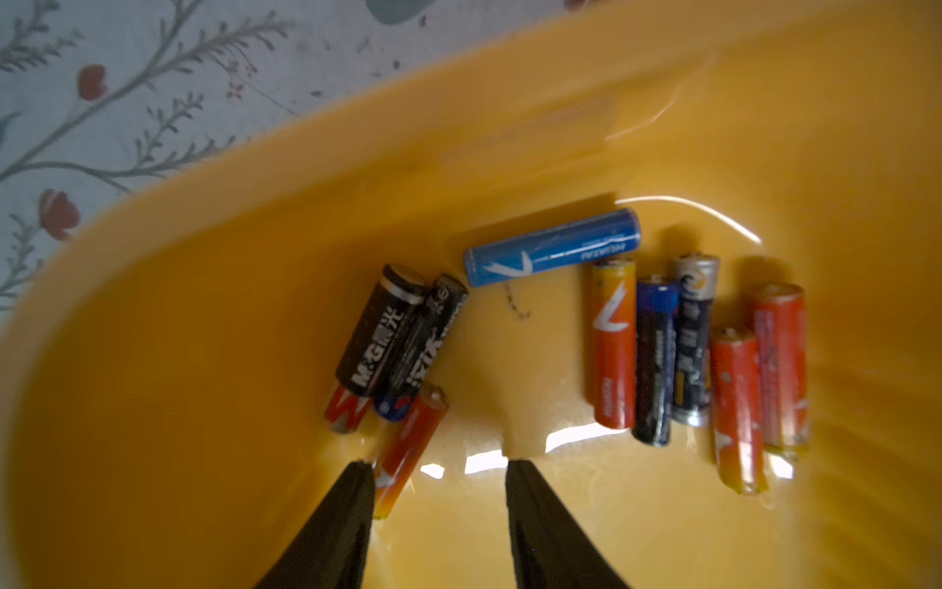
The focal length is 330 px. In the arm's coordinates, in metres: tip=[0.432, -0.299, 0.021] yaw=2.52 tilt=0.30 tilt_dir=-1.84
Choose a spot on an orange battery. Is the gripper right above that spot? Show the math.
Orange battery: at (407, 444)
Spot straight below the gripper: (451, 458)
Gap right in the image ≈ -0.012 m
Gap up in the image ≈ 0.008 m
Image right, in the arm's axes = (cos(yaw), sin(yaw)) = (cos(2.52), sin(2.52)) = (-0.813, 0.582)
Image up, in the arm's axes = (-sin(yaw), cos(yaw)) = (-0.582, -0.813)
Move = gap right * image right + gap up * image up = -0.012 * (-0.813, 0.582) + 0.008 * (-0.582, -0.813) = (0.005, -0.013) m
Target = tip + move = (0.432, -0.299) + (0.005, -0.013) = (0.437, -0.312) m
Distance to move = sqrt(0.005^2 + (-0.013)^2) = 0.014 m
Lined up (within 0.02 m)? 0.014 < 0.02, so yes
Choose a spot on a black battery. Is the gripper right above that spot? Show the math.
Black battery: at (387, 317)
Spot straight below the gripper: (451, 458)
Gap right in the image ≈ -0.016 m
Gap up in the image ≈ 0.044 m
Image right, in the arm's axes = (cos(yaw), sin(yaw)) = (cos(2.52), sin(2.52)) = (-0.813, 0.582)
Image up, in the arm's axes = (-sin(yaw), cos(yaw)) = (-0.582, -0.813)
Move = gap right * image right + gap up * image up = -0.016 * (-0.813, 0.582) + 0.044 * (-0.582, -0.813) = (-0.013, -0.045) m
Target = tip + move = (0.432, -0.299) + (-0.013, -0.045) = (0.419, -0.344) m
Distance to move = sqrt((-0.013)^2 + (-0.045)^2) = 0.047 m
Lined up (within 0.02 m)? 0.047 >= 0.02, so no
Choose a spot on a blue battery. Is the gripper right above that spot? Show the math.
Blue battery: at (603, 236)
Spot straight below the gripper: (451, 458)
Gap right in the image ≈ 0.038 m
Gap up in the image ≈ 0.064 m
Image right, in the arm's axes = (cos(yaw), sin(yaw)) = (cos(2.52), sin(2.52)) = (-0.813, 0.582)
Image up, in the arm's axes = (-sin(yaw), cos(yaw)) = (-0.582, -0.813)
Move = gap right * image right + gap up * image up = 0.038 * (-0.813, 0.582) + 0.064 * (-0.582, -0.813) = (-0.068, -0.030) m
Target = tip + move = (0.432, -0.299) + (-0.068, -0.030) = (0.364, -0.329) m
Distance to move = sqrt((-0.068)^2 + (-0.030)^2) = 0.074 m
Lined up (within 0.02 m)? 0.074 >= 0.02, so no
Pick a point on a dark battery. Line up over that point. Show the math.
Dark battery: at (659, 293)
Spot straight below the gripper: (451, 458)
Gap right in the image ≈ 0.053 m
Gap up in the image ≈ 0.050 m
Image right, in the arm's axes = (cos(yaw), sin(yaw)) = (cos(2.52), sin(2.52)) = (-0.813, 0.582)
Image up, in the arm's axes = (-sin(yaw), cos(yaw)) = (-0.582, -0.813)
Move = gap right * image right + gap up * image up = 0.053 * (-0.813, 0.582) + 0.050 * (-0.582, -0.813) = (-0.072, -0.010) m
Target = tip + move = (0.432, -0.299) + (-0.072, -0.010) = (0.360, -0.309) m
Distance to move = sqrt((-0.072)^2 + (-0.010)^2) = 0.073 m
Lined up already (within 0.02 m)? 0.073 >= 0.02, so no
